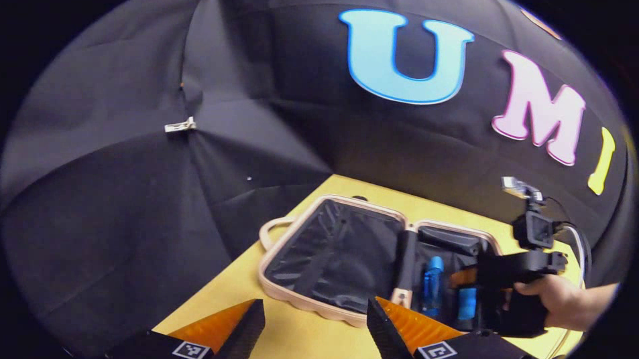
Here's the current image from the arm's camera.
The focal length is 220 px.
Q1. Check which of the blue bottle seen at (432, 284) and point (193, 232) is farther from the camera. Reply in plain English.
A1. Depth comparison of the blue bottle seen at (432, 284) and point (193, 232): the farther is point (193, 232).

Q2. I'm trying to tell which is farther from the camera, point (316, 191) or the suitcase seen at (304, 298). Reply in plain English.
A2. Between the suitcase seen at (304, 298) and point (316, 191), the one that lies farther from the camera is point (316, 191).

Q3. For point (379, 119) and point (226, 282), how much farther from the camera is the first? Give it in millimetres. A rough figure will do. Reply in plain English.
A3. With point (226, 282) set to zero depth, point (379, 119) sits at 213 millimeters.

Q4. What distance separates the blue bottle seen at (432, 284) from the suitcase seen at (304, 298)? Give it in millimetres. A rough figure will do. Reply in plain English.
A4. Measured point to point, the blue bottle seen at (432, 284) and the suitcase seen at (304, 298) are 242 millimeters apart.

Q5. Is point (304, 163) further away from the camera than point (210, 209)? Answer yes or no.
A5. Yes.

